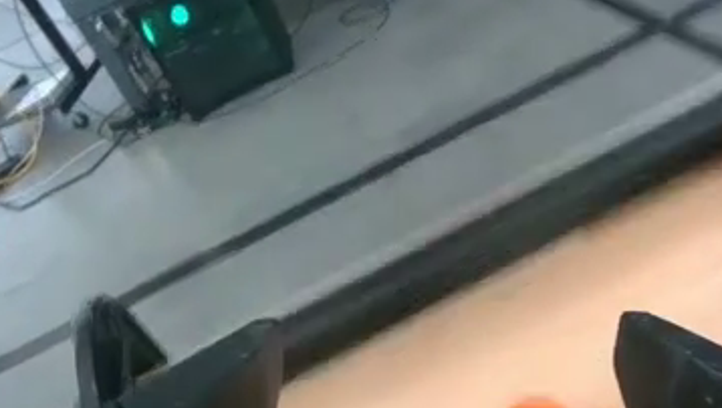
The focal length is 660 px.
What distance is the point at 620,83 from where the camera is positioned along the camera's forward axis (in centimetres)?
183.5

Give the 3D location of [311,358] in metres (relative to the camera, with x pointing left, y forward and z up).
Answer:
(0.020, 0.266, -0.063)

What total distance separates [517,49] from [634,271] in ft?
6.824

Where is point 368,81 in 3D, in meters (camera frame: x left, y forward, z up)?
(-0.031, 2.449, 0.450)

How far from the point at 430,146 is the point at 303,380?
1735 millimetres

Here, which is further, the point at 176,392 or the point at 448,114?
the point at 448,114

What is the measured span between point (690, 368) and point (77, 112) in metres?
3.515

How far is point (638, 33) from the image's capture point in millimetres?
2006

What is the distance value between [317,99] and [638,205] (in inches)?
89.58

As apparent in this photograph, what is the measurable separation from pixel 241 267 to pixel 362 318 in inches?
64.81

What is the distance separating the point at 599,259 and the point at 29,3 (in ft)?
11.470

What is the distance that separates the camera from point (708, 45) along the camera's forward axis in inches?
71.77

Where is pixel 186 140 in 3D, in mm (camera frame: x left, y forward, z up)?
(691, 2661, 251)

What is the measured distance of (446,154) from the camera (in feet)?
6.253

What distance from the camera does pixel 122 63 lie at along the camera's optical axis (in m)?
2.873

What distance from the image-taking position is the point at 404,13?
9.175 feet

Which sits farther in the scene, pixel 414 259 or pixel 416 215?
pixel 416 215

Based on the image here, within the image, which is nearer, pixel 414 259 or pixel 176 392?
pixel 176 392

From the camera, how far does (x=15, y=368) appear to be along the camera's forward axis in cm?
195.0

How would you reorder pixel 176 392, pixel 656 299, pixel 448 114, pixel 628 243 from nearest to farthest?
1. pixel 176 392
2. pixel 656 299
3. pixel 628 243
4. pixel 448 114

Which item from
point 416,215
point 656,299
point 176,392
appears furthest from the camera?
point 416,215

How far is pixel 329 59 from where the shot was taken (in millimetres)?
2723

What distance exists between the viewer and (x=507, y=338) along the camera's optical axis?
0.241 m
